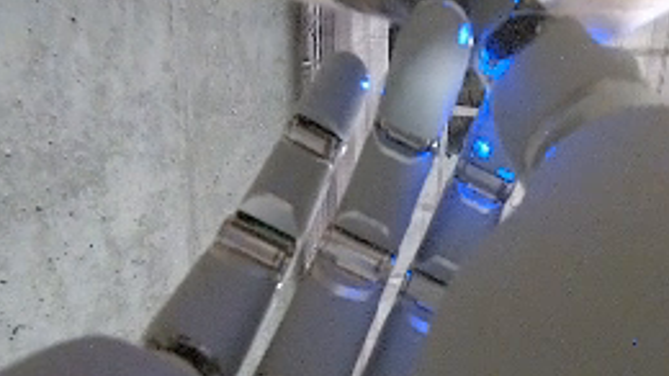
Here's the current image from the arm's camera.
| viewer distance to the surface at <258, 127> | 85.3 cm |
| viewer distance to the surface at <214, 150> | 78.4 cm |
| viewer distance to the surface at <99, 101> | 63.6 cm |
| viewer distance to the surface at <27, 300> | 58.7 cm |
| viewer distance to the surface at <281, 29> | 86.7 cm |
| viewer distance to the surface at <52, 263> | 60.8 cm |
